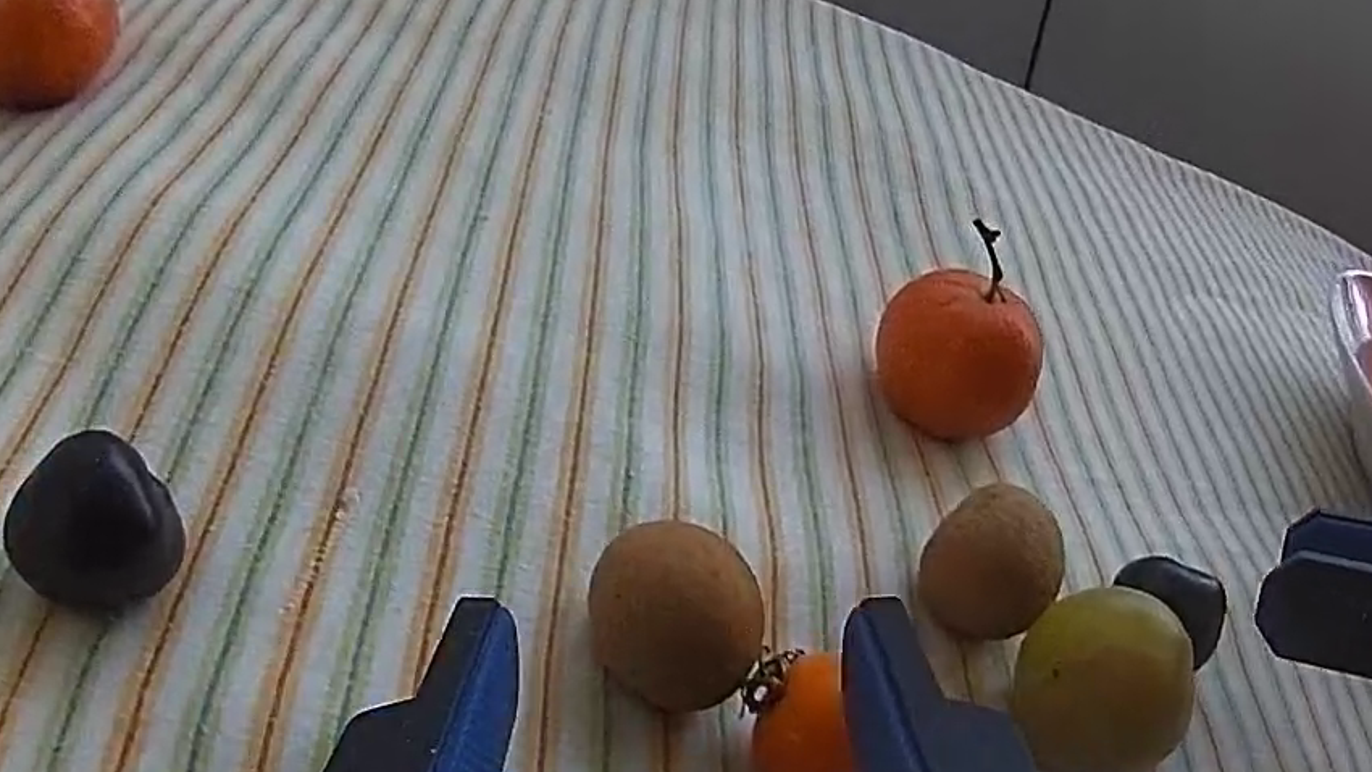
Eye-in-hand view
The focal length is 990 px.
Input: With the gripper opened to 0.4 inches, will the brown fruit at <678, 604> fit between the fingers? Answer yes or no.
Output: no
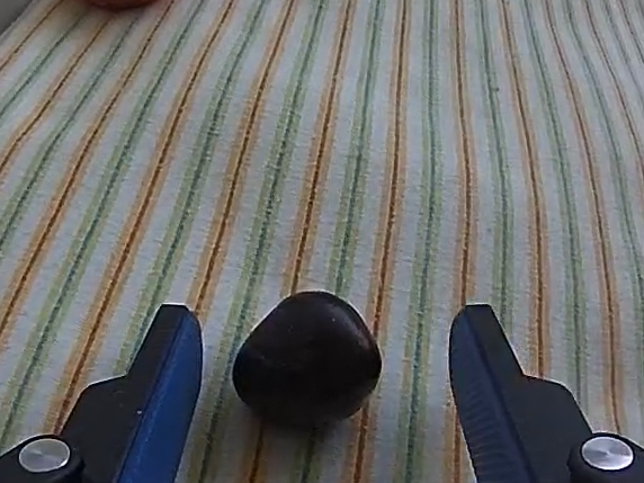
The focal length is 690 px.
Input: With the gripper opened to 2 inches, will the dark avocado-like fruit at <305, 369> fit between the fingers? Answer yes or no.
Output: yes
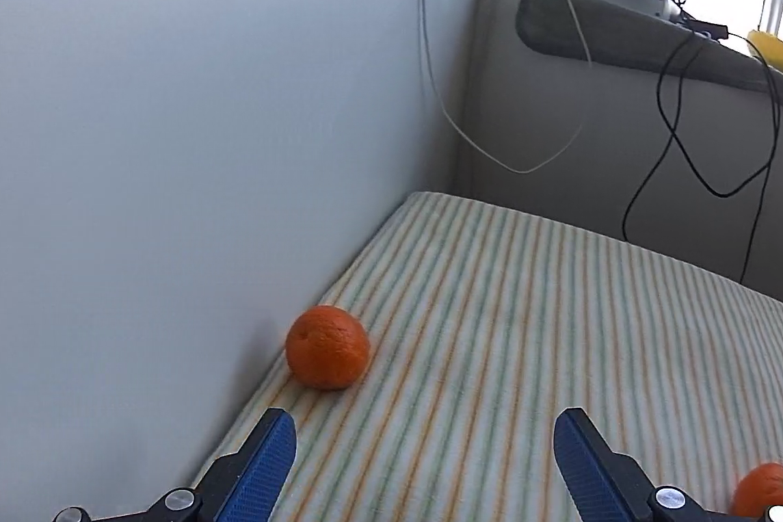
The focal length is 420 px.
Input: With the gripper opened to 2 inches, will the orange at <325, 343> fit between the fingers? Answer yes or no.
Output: yes
